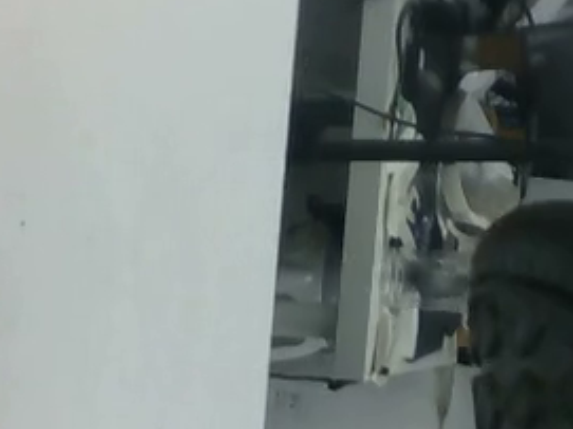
Report the point-to-point distance between the point at column 231, row 22 and the point at column 324, row 263. Use feet. Round it. Tell me briefly. Answer: Straight line: 5 feet.
How far from the point at column 138, row 258 is the point at column 478, row 51, in feet? Round it. Tell me briefly. Answer: roughly 4 feet
So how far away from us is the point at column 233, row 277 in this picture, in feet? Round it. Tell me briefly. Answer: Depth: 2 feet.
